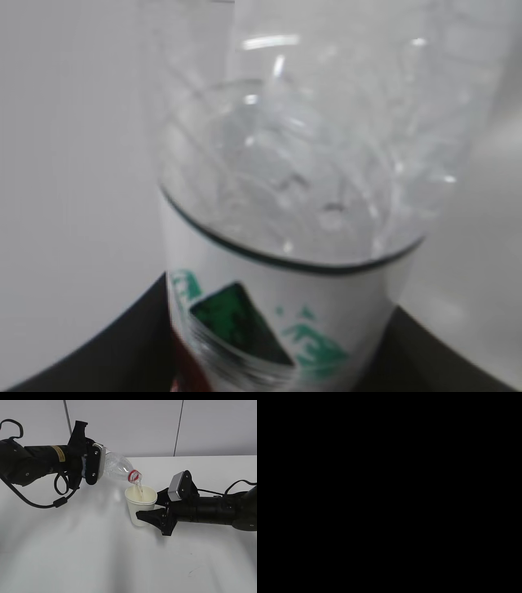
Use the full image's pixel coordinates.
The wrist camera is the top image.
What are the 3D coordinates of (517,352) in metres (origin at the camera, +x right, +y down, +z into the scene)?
(0.124, 0.082, 0.195)

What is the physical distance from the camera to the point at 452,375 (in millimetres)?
71

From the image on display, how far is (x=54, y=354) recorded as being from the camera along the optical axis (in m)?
0.277

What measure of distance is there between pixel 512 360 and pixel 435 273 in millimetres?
55

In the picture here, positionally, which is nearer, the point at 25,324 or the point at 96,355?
the point at 96,355

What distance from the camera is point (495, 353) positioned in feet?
0.675

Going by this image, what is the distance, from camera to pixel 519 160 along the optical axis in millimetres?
187

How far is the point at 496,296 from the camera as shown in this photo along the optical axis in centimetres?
20.3

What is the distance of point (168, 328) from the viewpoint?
0.312 feet

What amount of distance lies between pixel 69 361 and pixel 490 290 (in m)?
0.202

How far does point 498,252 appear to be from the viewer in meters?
0.200

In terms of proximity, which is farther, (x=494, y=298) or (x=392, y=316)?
(x=494, y=298)

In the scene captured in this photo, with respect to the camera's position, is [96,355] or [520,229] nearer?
[96,355]

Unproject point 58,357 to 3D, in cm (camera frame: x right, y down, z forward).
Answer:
(-13.9, 11.9, 27.7)

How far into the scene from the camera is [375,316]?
0.092m

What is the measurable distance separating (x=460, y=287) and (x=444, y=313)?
0.022 metres

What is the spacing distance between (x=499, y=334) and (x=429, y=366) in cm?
16.3

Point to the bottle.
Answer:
(302, 212)
